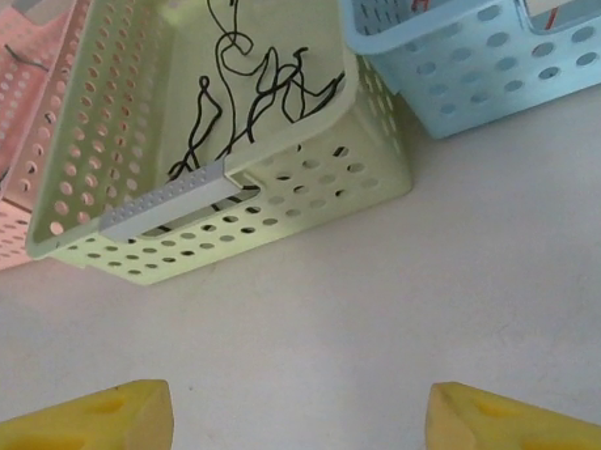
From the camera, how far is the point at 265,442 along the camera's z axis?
244mm

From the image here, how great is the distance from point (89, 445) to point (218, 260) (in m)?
0.248

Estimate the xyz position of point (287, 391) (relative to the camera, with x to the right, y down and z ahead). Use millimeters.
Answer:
(-6, 81, 250)

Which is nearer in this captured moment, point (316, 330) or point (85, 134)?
point (316, 330)

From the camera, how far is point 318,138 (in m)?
0.208

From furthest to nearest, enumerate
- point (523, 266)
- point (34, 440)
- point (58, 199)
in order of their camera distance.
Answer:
point (58, 199)
point (523, 266)
point (34, 440)

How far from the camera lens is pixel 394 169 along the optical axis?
24.3 centimetres

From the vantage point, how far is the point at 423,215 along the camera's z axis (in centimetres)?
25.1

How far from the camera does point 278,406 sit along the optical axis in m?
0.249

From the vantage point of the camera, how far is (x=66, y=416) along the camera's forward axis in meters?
0.075

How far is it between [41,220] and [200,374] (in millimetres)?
128

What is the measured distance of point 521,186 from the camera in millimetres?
230

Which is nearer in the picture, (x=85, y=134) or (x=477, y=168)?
(x=477, y=168)

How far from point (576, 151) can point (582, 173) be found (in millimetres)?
12

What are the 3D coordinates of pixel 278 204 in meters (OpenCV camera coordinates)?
(-0.011, -0.010, 0.254)

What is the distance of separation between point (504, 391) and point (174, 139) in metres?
0.293

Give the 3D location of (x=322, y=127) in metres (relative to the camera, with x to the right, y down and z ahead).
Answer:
(0.008, -0.037, 0.197)

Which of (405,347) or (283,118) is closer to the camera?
(405,347)

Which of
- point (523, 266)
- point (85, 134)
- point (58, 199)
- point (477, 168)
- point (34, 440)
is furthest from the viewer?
point (85, 134)

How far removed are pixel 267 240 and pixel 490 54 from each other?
0.150 metres

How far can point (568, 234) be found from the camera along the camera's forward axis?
8.27 inches

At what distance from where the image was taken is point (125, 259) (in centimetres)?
29.7

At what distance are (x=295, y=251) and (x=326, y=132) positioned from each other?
95 mm
